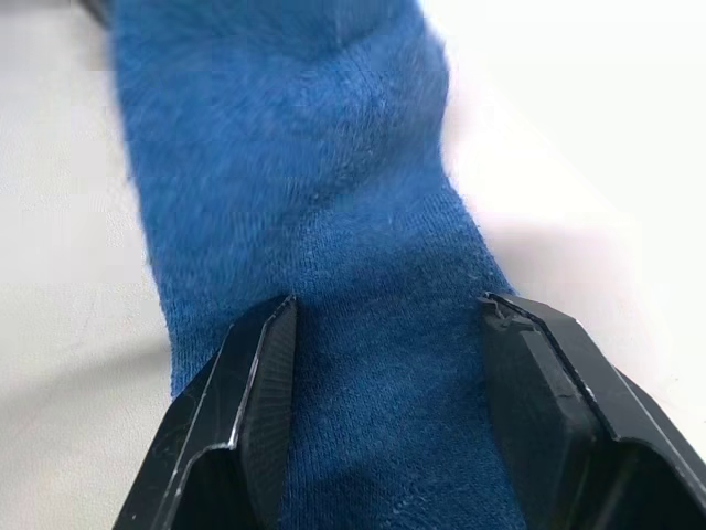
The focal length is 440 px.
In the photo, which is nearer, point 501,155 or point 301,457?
point 301,457

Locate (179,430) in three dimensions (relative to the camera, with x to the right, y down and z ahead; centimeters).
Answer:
(-2.4, 2.3, 6.2)

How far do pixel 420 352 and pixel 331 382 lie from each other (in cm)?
2.1

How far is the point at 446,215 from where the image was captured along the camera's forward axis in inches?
4.06

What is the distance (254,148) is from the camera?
99mm

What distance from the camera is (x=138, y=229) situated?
0.330 ft

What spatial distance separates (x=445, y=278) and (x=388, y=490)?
46 millimetres

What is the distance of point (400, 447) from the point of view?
8.9cm

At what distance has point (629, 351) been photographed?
100mm

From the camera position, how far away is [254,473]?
2.49 inches

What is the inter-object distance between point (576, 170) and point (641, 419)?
8.7cm

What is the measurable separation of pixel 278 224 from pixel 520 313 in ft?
0.180

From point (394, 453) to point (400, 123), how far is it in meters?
0.075

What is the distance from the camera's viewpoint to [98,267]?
0.334 ft

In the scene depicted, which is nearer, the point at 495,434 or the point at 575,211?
the point at 495,434

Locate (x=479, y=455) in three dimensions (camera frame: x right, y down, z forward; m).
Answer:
(0.026, 0.038, 0.087)

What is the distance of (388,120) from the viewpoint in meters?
0.104

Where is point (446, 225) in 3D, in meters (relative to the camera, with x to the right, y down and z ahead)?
(0.023, -0.009, 0.102)

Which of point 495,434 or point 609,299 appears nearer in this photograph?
point 495,434

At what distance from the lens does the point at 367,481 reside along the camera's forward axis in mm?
87

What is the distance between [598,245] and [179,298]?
4.19 inches
